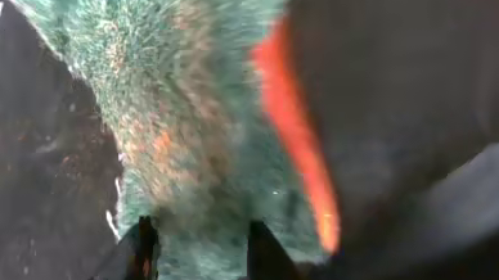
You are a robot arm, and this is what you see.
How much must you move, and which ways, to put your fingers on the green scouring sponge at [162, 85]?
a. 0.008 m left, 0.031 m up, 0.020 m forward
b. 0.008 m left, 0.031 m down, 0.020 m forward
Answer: a
